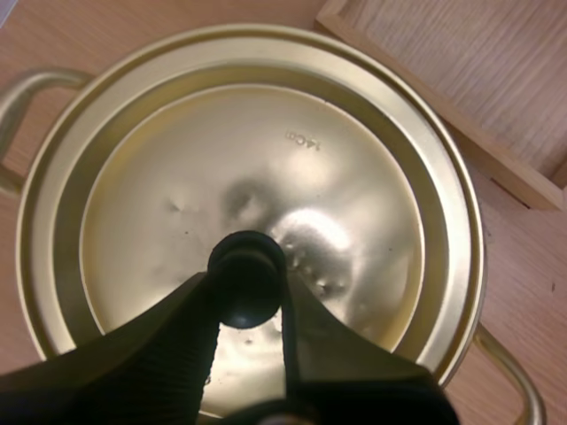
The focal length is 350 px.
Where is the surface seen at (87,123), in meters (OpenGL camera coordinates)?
(-0.077, 0.033, -0.129)

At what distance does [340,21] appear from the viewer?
167 mm

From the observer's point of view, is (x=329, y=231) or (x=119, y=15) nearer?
(x=329, y=231)

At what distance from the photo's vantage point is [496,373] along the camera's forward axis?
7.97 inches

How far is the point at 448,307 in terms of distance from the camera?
130mm

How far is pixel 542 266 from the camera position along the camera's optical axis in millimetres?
197

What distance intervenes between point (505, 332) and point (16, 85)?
25.6cm

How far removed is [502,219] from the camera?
19.6cm

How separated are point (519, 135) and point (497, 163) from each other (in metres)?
0.028

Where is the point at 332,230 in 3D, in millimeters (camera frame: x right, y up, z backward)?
(18, -8, -145)

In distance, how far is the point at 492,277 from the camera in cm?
19.9

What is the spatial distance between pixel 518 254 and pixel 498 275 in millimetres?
17

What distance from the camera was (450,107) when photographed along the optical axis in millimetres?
169

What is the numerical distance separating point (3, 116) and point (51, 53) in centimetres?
11.3

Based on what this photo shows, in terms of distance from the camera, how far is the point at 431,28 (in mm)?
181

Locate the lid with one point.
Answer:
(267, 169)

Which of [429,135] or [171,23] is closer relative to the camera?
[429,135]

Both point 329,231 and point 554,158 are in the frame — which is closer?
point 329,231
